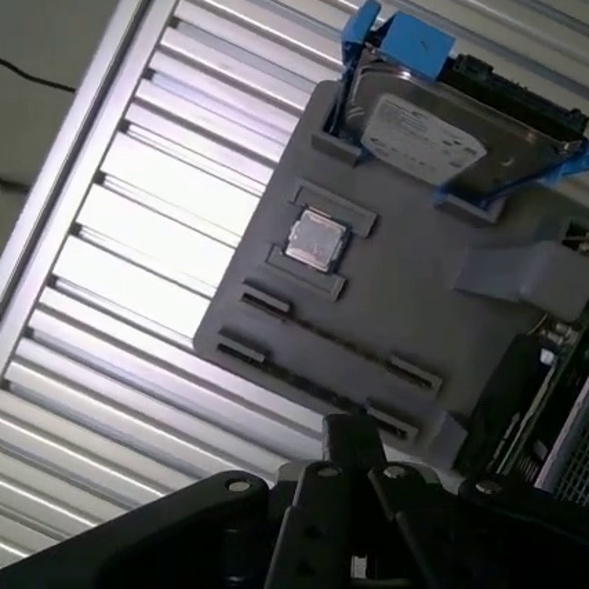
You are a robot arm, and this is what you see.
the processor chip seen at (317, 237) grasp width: 3.6 cm.
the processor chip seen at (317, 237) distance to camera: 35.6 cm.
